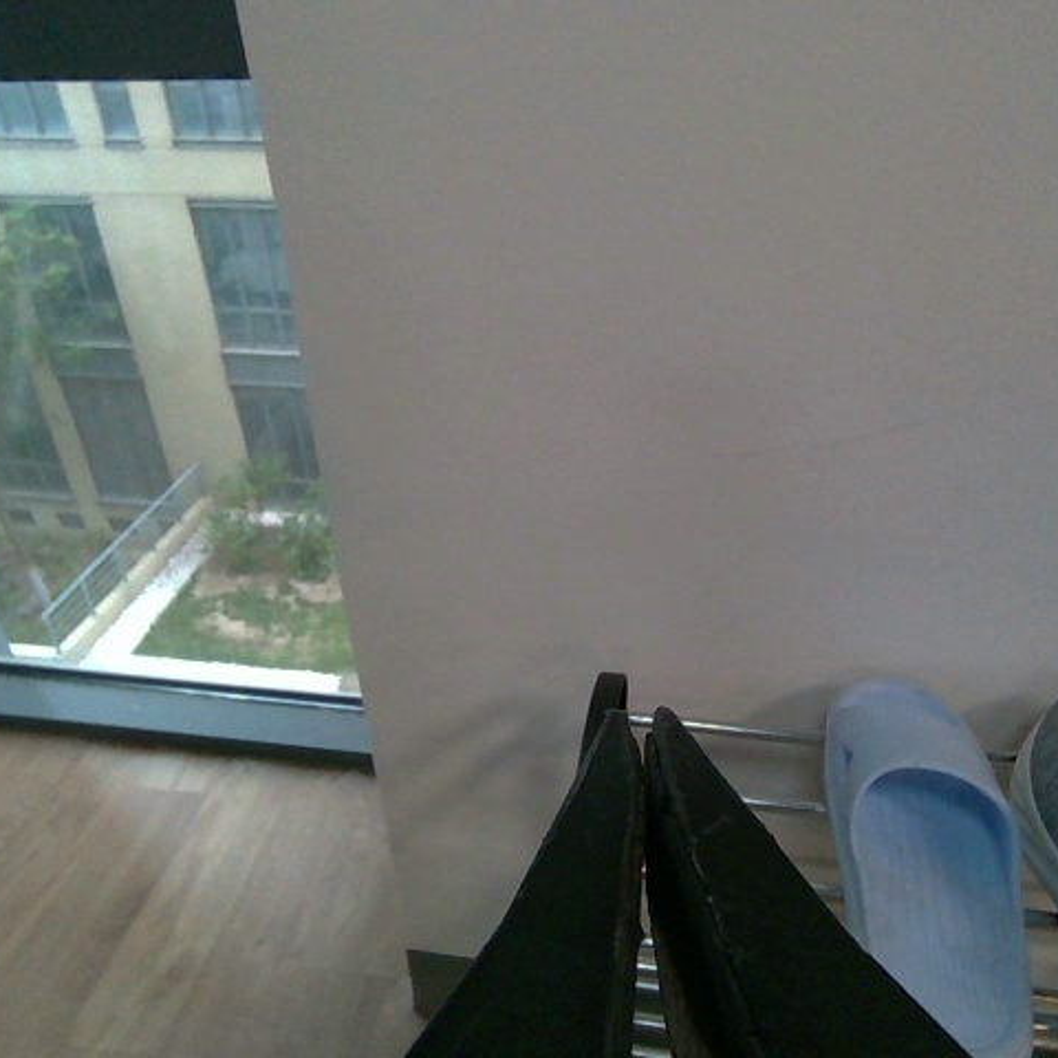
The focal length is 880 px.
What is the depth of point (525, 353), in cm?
51.0
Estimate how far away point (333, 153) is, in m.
0.464
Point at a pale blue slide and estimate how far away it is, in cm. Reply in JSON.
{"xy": [920, 814], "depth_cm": 51.5}
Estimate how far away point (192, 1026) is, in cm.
103.3
